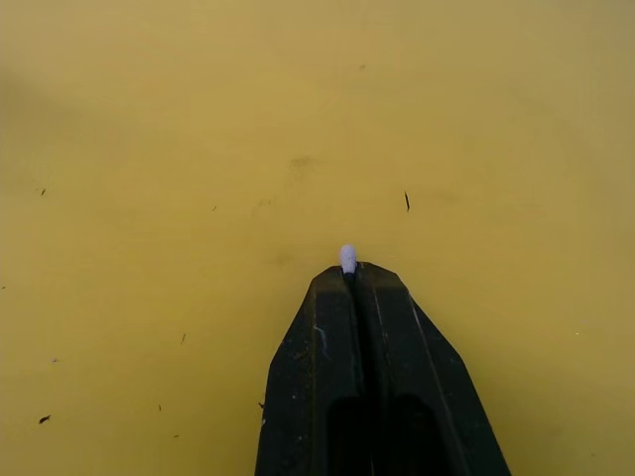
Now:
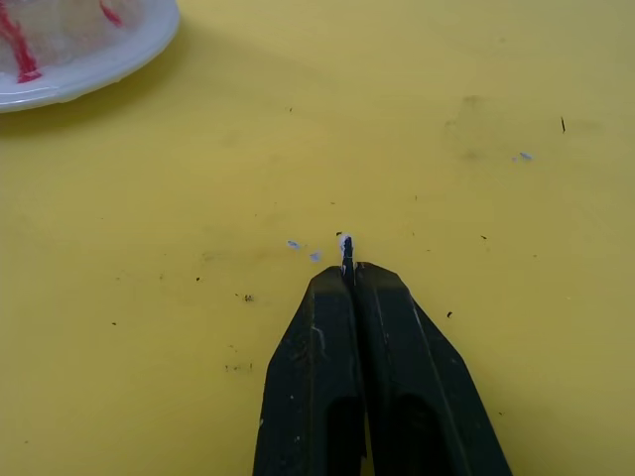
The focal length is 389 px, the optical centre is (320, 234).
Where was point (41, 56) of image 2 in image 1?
out of view
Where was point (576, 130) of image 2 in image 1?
[432, 193]
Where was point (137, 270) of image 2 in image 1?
out of view
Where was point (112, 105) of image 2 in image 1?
out of view
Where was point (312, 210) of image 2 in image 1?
[36, 361]
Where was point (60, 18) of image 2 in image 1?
out of view
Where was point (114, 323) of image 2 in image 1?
out of view
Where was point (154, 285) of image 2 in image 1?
out of view
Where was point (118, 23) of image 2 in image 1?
out of view
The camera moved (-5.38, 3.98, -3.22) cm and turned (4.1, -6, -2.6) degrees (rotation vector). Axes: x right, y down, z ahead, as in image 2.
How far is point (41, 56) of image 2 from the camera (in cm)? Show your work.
Match in image 1: out of view, so can't triangulate
Depth ≈ 13.1 cm
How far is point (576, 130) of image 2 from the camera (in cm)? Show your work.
Match in image 1: (432, 193)
Lens distortion: small
With the camera's turn undone = (432, 193) rotated by (-4.1, 6, 2.6) degrees = (478, 226)
Disparity in x = 478 − 576 = -98 px
Pixels from centre = 478 − 320 = 158 px
Depth = (focal length × move right − pixels from centre × move ahead) / disparity = (389 × (-5.38) − 158 × (-3.22)) / (-98) = (-2092.82 − (-508.76)) / (-98) = -1584.06 / (-98) = 16.2 cm
